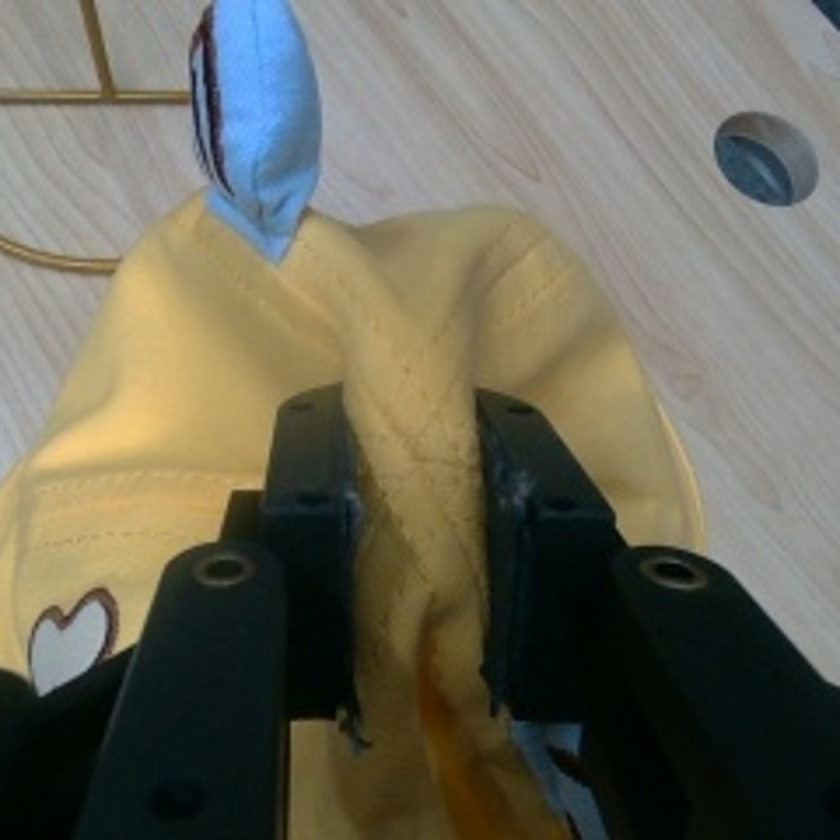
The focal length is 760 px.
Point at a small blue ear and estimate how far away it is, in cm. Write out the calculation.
Location: (257, 117)
Edges: (194, 131), (320, 131)
Size in pixels = 320 - 194 = 126 px
Physical size: about 2.0 cm
Depth = focal length * physical size / size in pixels = 760 * 2.0 / 126 = 12.1 cm
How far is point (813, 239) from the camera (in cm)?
33.1
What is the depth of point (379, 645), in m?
0.092
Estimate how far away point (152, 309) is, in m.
0.135
